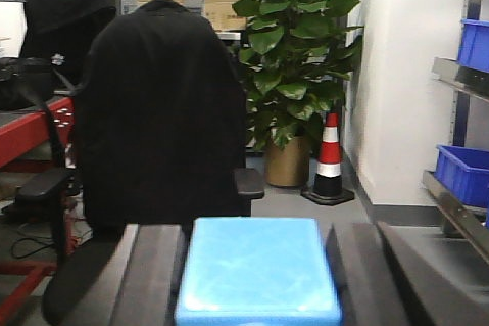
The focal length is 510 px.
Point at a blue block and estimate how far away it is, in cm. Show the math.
Location: (257, 313)
Edge pixels: (178, 301), (337, 301)
Span in the image = 337 - 178 = 159 px
Actual span ≈ 2.6 cm
Distance = focal length * actual span / span in the image = 510 * 2.6 / 159 = 8.3 cm
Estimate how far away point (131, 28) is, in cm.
163.9
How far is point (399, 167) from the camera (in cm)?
248.0
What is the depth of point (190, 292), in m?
0.085
